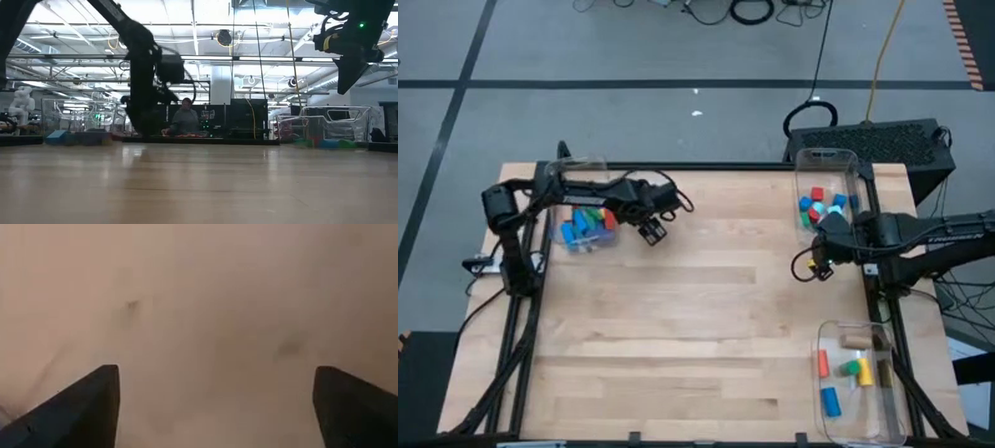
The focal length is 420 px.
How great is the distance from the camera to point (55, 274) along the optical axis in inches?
5.52

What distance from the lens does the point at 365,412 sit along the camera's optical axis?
0.277ft

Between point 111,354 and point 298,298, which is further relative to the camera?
point 111,354

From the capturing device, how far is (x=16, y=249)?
0.471 ft

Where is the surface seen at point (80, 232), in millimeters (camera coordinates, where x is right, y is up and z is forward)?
(-39, 34, 134)

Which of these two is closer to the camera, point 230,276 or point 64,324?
point 230,276

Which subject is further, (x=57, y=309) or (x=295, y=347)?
(x=57, y=309)

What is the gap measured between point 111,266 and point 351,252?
71 mm

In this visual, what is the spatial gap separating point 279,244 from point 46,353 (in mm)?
89

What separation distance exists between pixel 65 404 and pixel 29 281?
78mm

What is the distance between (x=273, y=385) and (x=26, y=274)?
0.300 ft

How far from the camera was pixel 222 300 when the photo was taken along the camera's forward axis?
4.86 inches

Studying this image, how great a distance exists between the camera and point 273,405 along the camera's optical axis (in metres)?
0.125

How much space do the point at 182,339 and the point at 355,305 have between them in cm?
5.0

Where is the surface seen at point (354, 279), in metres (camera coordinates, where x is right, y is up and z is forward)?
(0.040, 0.015, 0.111)

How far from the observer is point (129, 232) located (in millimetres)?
129

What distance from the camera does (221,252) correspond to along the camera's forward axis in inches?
4.76

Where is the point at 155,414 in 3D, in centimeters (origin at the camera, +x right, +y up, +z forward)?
(-1.4, -2.6, 13.8)

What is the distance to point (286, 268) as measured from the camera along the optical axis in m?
0.116

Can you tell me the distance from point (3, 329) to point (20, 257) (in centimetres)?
2.8

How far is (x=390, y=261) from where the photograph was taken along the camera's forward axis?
10.8cm
